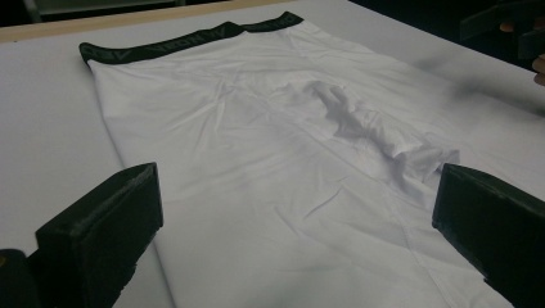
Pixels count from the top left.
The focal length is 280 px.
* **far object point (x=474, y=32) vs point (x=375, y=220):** point (x=474, y=32)
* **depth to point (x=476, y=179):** 7.1 centimetres
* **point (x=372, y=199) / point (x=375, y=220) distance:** 1.8 centimetres
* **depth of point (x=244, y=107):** 26.9 centimetres
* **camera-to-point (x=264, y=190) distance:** 20.1 centimetres
